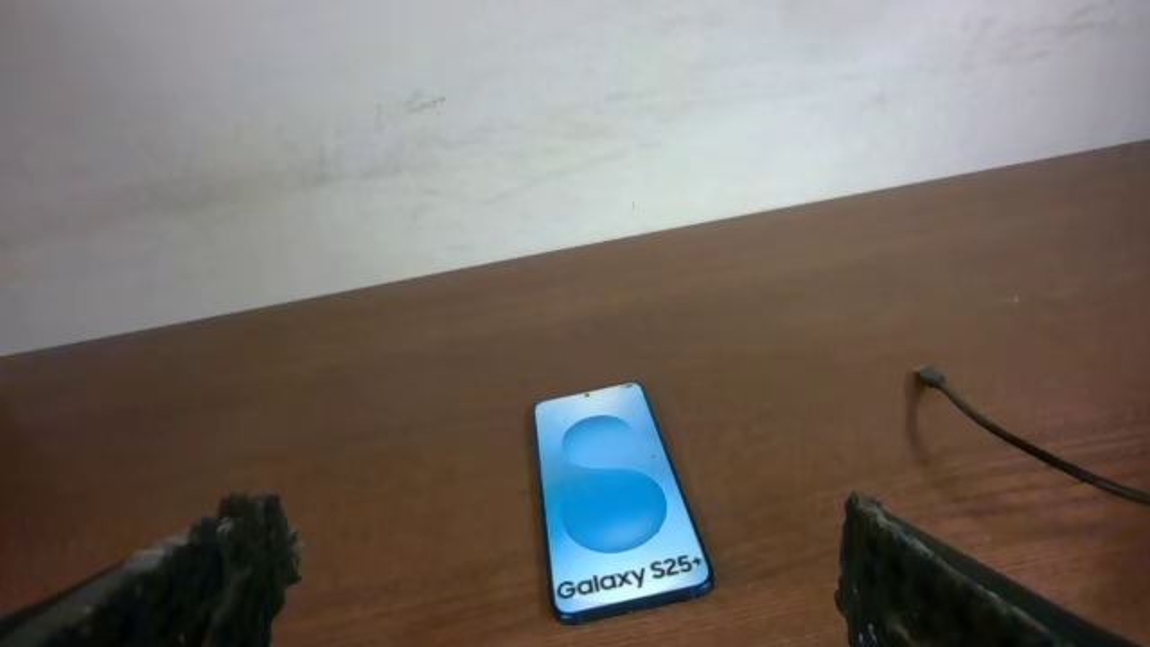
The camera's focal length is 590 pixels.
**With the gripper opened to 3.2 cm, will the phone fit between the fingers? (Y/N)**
N.

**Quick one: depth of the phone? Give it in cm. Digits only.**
27.4

